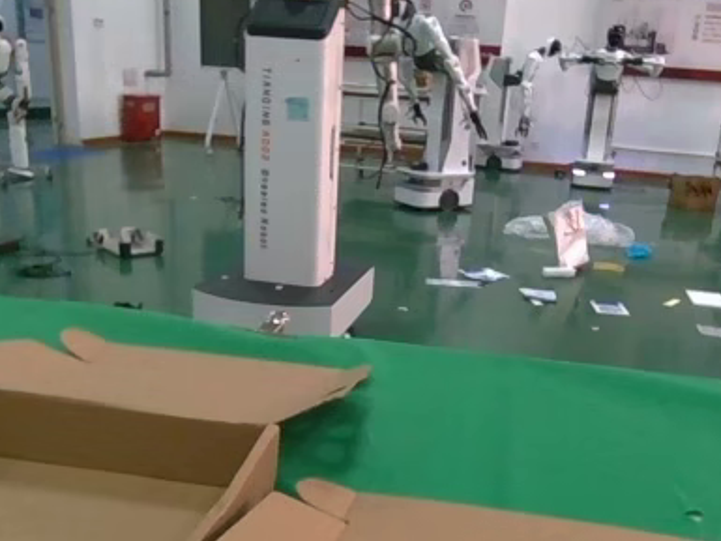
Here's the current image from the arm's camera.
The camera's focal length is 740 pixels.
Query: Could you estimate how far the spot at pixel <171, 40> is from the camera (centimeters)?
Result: 755.4cm.
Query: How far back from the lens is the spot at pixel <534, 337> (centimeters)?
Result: 313.0cm.
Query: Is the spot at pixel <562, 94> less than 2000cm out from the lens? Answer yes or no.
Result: Yes.
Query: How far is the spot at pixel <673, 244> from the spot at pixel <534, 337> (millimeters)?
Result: 2490mm.
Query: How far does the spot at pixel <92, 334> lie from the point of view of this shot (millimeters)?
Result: 755mm.
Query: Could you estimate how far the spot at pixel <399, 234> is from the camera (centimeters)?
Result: 487.6cm.
